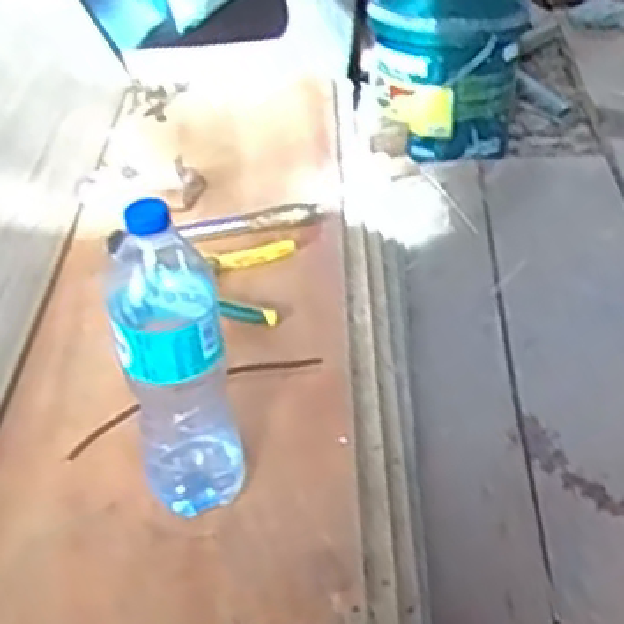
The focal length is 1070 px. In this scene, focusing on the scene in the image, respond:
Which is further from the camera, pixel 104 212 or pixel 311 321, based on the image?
pixel 104 212

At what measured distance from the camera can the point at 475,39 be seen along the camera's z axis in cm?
197.8

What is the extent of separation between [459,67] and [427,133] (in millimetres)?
134

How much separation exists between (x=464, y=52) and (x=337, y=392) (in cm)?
116.2

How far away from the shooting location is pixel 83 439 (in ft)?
3.173

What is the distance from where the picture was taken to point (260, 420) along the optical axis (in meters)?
0.980

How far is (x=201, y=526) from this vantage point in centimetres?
87.3

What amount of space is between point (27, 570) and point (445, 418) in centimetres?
68.4

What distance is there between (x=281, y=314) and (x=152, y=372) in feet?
1.026

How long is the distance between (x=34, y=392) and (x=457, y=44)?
1218 millimetres

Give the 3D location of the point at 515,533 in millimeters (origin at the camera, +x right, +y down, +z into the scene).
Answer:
(240, 260, 1236)

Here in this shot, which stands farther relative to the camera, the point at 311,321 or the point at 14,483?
the point at 311,321

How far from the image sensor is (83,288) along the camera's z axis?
3.776 ft

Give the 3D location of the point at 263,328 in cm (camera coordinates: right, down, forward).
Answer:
(-4.6, 1.7, 106.8)

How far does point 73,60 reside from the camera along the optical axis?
139.0 cm

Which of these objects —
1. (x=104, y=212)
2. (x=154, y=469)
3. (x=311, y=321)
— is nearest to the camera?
(x=154, y=469)

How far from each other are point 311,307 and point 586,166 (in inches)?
40.17

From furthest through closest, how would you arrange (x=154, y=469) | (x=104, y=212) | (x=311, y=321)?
(x=104, y=212)
(x=311, y=321)
(x=154, y=469)

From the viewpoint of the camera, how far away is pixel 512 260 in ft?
5.568

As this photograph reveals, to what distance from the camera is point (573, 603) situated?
3.765ft

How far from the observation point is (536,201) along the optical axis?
1856 millimetres

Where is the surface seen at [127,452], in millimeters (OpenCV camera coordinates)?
(-159, 123, 954)

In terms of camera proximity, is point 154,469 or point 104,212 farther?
point 104,212
